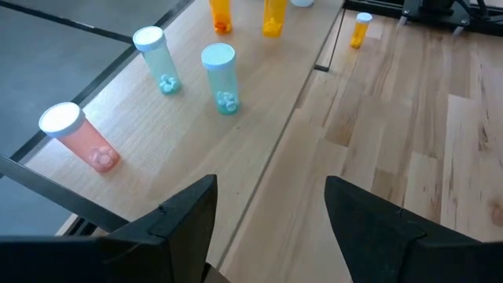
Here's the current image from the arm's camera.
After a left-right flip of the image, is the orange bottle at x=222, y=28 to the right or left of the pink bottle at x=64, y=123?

Left.

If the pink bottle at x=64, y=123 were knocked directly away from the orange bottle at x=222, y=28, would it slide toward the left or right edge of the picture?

Left.

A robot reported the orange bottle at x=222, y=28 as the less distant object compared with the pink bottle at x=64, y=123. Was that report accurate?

No.

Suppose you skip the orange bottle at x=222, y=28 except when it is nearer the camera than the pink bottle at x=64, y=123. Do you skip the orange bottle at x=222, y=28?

Yes.

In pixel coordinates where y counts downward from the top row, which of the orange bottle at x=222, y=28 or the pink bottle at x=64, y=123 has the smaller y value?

The orange bottle.

